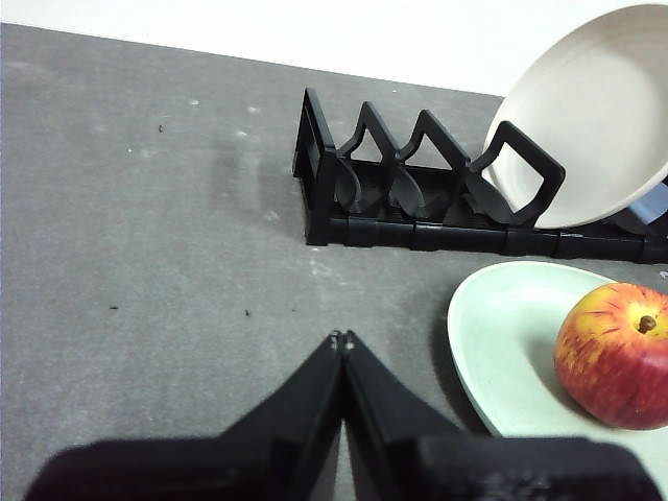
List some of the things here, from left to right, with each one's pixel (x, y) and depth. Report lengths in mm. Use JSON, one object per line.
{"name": "black dish rack", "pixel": [362, 192], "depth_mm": 406}
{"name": "white plate", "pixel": [504, 320], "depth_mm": 317}
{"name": "white plate", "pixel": [596, 101], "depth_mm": 416}
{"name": "red apple", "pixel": [611, 351], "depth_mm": 233}

